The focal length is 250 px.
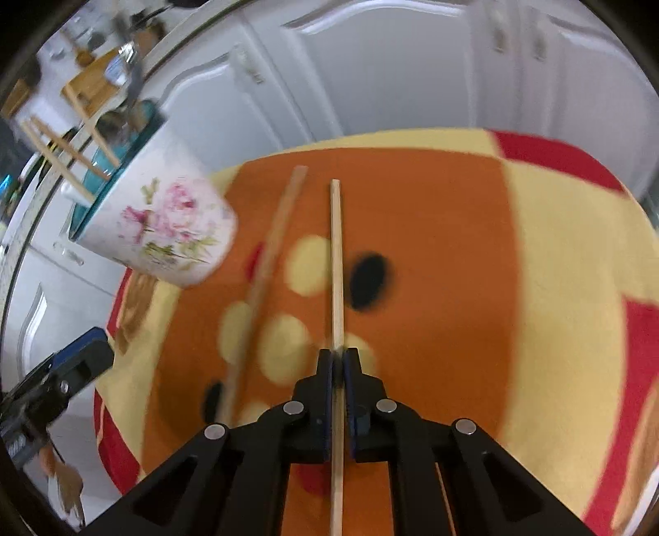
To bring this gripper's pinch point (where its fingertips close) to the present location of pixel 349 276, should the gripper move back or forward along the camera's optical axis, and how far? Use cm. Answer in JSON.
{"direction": "forward", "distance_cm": 2.0}

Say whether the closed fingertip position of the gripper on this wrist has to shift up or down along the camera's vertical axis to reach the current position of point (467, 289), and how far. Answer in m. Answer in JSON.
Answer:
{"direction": "up", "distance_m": 0.038}

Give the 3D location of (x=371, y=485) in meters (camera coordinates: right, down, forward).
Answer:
(0.020, 0.096, 0.099)

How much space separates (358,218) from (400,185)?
0.132 ft

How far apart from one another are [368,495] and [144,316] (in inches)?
10.27

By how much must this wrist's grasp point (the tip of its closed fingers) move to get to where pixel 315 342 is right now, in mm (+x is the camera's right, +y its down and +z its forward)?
(-10, -9, 11)

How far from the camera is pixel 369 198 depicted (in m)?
0.167

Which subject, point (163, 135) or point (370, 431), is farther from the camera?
point (163, 135)

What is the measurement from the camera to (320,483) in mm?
107

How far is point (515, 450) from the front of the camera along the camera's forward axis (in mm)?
80

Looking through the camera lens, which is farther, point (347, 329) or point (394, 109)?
point (394, 109)

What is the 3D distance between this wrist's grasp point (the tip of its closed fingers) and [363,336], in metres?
0.021

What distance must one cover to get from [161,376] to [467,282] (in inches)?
9.43

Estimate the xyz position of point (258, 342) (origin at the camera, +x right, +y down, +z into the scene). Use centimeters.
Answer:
(-4.6, 3.1, 15.3)

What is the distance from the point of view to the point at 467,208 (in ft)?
0.455

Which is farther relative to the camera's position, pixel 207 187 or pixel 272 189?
pixel 272 189

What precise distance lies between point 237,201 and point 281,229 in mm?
81

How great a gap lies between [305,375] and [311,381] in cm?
4.2

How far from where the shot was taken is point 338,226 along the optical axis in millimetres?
163

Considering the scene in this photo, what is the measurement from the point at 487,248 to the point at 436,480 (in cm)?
12.4

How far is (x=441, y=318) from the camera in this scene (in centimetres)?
12.1

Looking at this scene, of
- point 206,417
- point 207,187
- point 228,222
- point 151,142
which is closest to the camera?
point 151,142

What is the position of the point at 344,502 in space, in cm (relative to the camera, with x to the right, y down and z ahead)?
(0.6, 10.9, 9.8)

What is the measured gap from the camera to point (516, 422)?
8.6 cm

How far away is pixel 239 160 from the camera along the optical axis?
0.623 m

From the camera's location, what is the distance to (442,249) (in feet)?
0.443

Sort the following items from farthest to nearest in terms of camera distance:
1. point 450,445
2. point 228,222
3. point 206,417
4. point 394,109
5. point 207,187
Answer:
point 394,109
point 228,222
point 207,187
point 206,417
point 450,445
